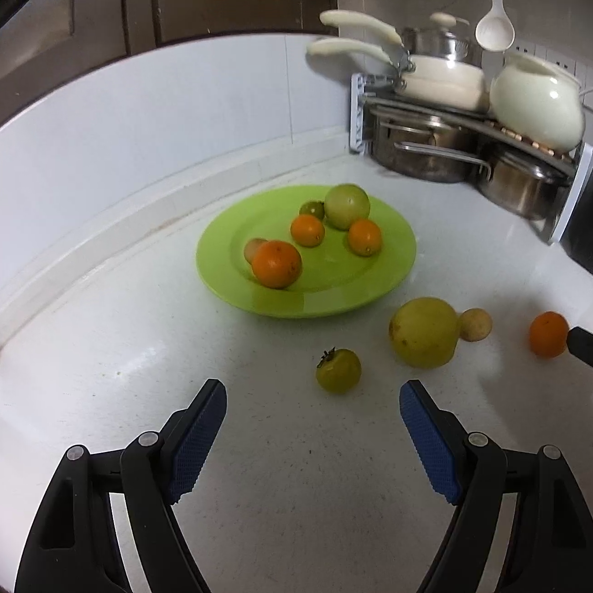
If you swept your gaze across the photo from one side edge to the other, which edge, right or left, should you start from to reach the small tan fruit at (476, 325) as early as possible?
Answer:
Right.
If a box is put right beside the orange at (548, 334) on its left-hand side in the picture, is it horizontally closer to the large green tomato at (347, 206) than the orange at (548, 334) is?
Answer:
Yes.
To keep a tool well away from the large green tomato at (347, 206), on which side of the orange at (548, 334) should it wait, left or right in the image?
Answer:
Right.
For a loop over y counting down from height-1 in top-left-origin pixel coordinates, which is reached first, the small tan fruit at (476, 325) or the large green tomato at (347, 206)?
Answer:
The small tan fruit.
